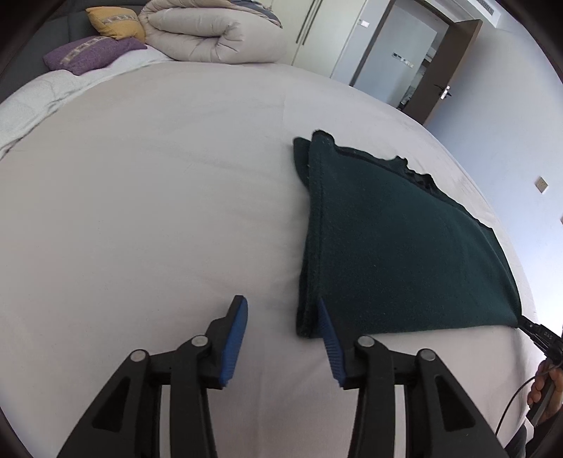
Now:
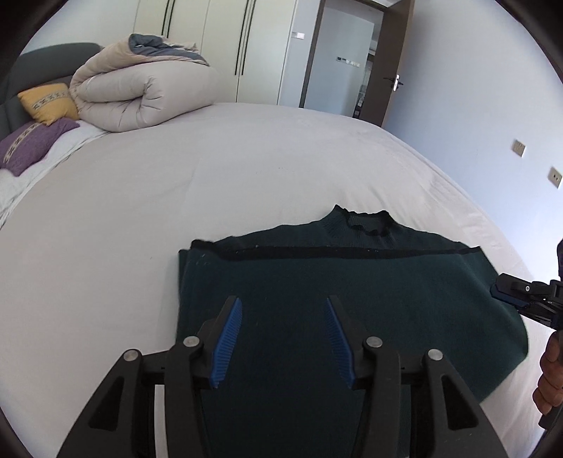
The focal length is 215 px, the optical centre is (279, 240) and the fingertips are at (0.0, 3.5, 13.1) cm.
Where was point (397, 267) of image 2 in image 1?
[438, 204]
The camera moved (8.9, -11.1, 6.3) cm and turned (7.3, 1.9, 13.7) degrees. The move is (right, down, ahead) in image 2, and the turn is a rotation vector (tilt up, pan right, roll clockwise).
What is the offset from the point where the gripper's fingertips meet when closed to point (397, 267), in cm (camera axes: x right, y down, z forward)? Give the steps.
In image 1: (438, 204)
Lens distortion: too large to triangulate
Depth ≈ 22.2 cm
Right of the camera ≈ 13.8 cm
Down from the camera ≈ 3.2 cm
Offset = (right, down, depth) - fingertips = (13.8, 3.2, 22.2) - (0.0, 3.5, 13.1) = (13.8, -0.3, 9.1) cm
Would the fingertips close on that exact spot? no
